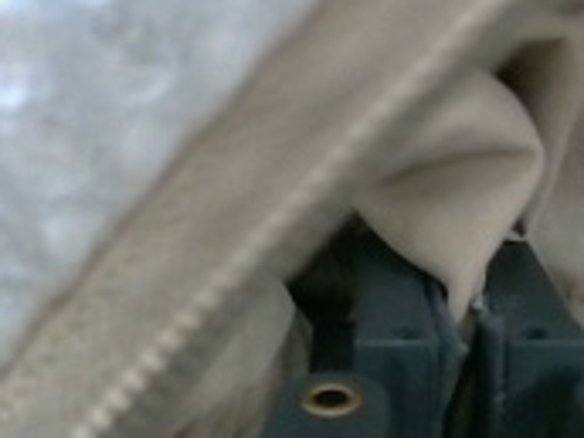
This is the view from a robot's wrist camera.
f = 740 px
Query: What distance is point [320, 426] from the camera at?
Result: 65 mm.
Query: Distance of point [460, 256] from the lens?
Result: 85 mm.
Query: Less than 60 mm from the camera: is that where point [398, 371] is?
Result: No.
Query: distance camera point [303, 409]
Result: 68 mm.
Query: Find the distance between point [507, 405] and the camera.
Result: 73 mm.
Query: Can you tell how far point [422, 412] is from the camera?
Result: 75 mm.
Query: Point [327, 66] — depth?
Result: 77 mm.
